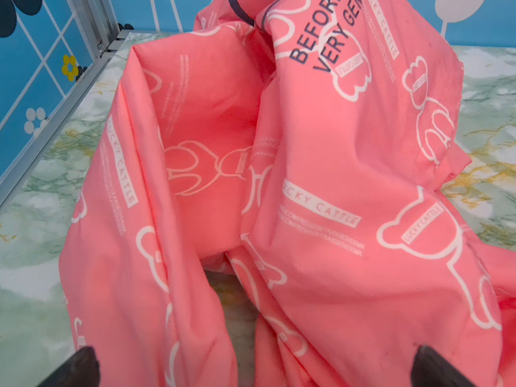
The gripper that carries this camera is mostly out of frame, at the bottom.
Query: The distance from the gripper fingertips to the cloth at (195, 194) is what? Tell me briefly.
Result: Estimated at 11.2 cm.
